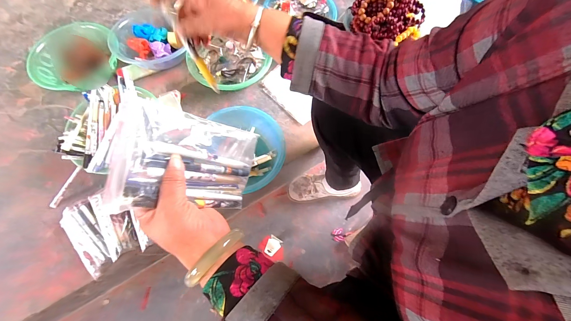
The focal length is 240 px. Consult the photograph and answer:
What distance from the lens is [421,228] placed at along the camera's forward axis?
240 mm

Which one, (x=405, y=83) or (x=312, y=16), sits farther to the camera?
(x=312, y=16)

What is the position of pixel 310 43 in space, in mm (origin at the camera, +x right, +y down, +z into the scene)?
(35, -160, 336)

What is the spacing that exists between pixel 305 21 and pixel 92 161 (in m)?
0.549

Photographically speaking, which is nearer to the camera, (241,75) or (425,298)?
(425,298)

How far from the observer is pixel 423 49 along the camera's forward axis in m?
0.272

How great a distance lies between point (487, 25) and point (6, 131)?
1.066 m

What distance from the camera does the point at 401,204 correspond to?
25.9cm

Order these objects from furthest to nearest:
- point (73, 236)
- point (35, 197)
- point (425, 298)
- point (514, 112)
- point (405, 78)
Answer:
point (35, 197), point (73, 236), point (405, 78), point (425, 298), point (514, 112)

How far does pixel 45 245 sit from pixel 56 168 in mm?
195

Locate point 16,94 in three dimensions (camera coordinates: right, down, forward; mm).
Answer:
(-799, -198, 728)

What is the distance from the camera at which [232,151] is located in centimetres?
32.3

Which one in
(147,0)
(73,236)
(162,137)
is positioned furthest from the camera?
(147,0)

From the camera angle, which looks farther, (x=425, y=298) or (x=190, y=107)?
(x=190, y=107)

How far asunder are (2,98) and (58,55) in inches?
9.01

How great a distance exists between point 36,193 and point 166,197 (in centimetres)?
64.5

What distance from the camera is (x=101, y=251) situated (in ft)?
1.788

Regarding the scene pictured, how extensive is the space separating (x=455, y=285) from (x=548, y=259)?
7.6 cm

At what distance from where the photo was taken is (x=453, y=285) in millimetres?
193

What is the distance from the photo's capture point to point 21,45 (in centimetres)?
80.4

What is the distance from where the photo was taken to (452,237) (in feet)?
0.690

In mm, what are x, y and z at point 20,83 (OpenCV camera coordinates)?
(-806, -233, 743)

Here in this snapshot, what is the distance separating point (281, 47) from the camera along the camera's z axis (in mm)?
344
